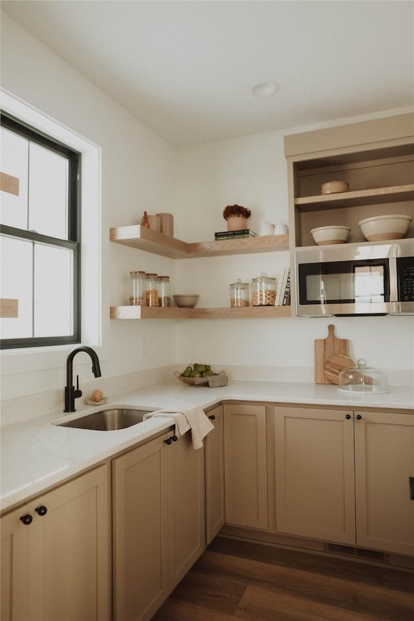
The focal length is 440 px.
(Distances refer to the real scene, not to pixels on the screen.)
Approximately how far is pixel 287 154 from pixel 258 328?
1183 mm

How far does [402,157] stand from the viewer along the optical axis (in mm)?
2754

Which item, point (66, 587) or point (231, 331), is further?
point (231, 331)

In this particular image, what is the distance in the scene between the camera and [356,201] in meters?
2.75

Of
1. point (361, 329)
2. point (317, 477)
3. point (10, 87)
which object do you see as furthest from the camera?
point (361, 329)

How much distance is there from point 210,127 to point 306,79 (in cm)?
81

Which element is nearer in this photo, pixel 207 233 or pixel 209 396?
pixel 209 396

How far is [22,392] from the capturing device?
1.99 meters

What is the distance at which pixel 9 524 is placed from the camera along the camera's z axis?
1161 mm

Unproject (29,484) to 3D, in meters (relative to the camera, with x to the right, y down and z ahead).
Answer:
(-0.50, 0.49, 1.23)

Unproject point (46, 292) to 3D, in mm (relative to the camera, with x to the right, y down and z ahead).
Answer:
(-850, -98, 2326)

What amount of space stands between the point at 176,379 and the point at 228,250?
1029 mm

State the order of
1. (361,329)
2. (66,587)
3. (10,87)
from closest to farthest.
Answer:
1. (66,587)
2. (10,87)
3. (361,329)

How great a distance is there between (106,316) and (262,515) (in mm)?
1447

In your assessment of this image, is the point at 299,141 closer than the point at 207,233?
Yes

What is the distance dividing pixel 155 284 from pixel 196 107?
1.16m

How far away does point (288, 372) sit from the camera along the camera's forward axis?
9.96 ft

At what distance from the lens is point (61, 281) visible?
7.96 feet

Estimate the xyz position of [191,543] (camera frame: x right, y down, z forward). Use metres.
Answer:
(-0.08, 1.13, 2.13)

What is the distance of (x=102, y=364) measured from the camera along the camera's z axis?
8.25 ft

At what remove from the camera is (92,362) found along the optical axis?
2076 mm

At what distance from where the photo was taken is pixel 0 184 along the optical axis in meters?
1.71

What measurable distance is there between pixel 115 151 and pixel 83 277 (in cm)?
81
